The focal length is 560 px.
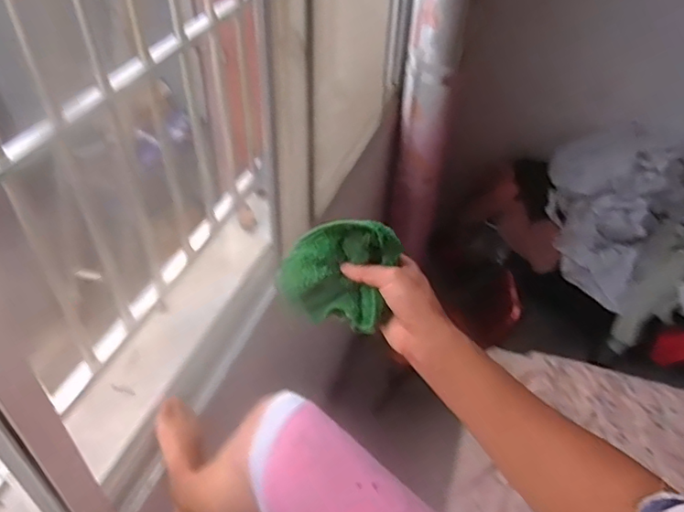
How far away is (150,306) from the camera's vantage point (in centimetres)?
117.7

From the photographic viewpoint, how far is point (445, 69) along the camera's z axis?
1895 millimetres

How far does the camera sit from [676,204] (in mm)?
2442

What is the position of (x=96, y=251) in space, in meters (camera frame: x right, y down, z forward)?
(-0.469, -0.008, 1.044)

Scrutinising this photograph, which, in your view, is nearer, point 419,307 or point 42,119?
point 419,307

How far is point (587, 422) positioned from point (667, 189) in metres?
1.16

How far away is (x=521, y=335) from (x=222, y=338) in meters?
1.73

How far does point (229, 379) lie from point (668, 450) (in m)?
1.40

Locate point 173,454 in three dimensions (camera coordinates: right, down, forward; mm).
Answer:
(-277, 327, 898)

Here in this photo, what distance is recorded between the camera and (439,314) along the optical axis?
49.2 cm

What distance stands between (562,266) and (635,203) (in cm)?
36.9

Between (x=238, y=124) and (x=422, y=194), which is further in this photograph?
(x=422, y=194)

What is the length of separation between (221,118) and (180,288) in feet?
1.42

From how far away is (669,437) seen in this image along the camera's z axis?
1.70 metres

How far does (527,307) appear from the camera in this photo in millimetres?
2378

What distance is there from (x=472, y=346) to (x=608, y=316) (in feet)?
7.12

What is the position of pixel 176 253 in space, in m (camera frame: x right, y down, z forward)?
(-0.391, -0.005, 1.298)

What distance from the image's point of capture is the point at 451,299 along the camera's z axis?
2368 mm

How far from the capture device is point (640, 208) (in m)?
2.31

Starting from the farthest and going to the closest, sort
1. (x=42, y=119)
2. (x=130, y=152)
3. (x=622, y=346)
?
(x=622, y=346) > (x=130, y=152) > (x=42, y=119)

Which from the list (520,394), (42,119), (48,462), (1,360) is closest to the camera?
(520,394)

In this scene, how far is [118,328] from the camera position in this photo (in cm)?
119.0

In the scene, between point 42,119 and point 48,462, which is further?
point 42,119
